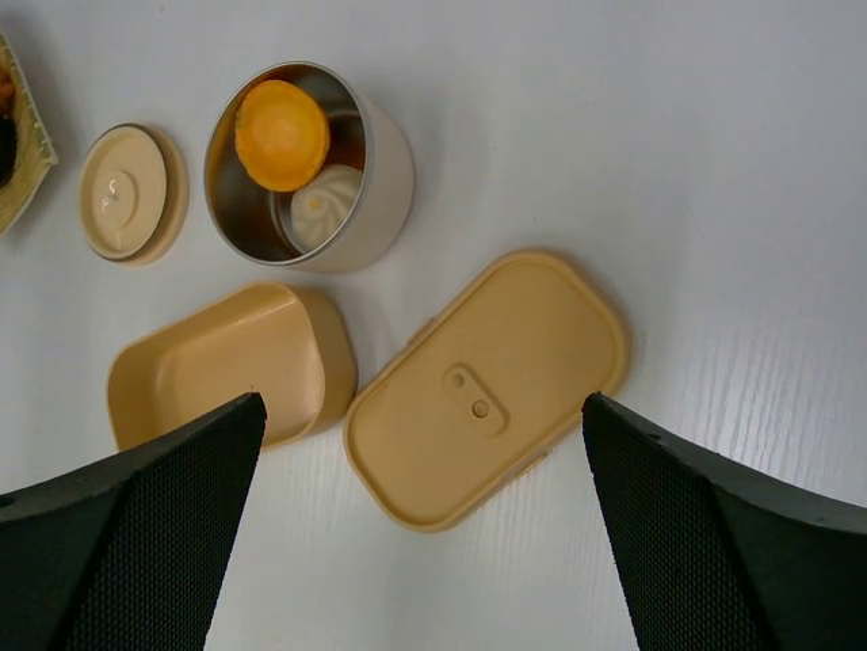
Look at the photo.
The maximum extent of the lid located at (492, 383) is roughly 184 mm.
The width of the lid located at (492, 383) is 101 mm.
